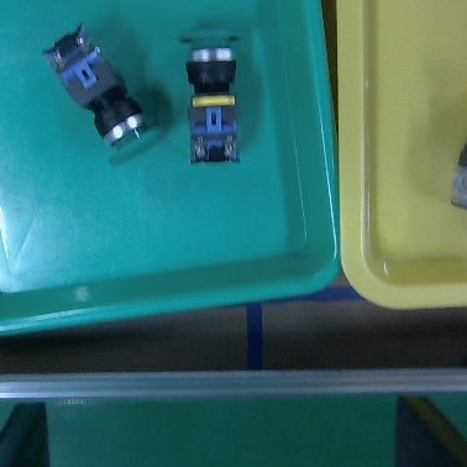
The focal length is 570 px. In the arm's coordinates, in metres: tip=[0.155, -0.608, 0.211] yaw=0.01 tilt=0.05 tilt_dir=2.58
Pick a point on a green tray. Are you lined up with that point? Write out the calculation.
Green tray: pixel (58, 234)
Spot straight below the gripper: (209, 268)
Gap right in the image: about -0.098 m
Gap up in the image: about 0.023 m
Image right, in the arm's axes = (cos(yaw), sin(yaw)) = (cos(0.01), sin(0.01)) = (1.000, 0.010)
Image up, in the arm's axes = (-sin(yaw), cos(yaw)) = (-0.010, 1.000)
Move = gap right * image right + gap up * image up = -0.098 * (1.000, 0.010) + 0.023 * (-0.010, 1.000) = (-0.098, 0.022) m
Target = tip + move = (0.155, -0.608) + (-0.098, 0.022) = (0.057, -0.586) m
Length of the move = sqrt((-0.098)^2 + 0.022^2) = 0.100 m
Lined up (within 0.02 m)? 0.100 >= 0.02, so no
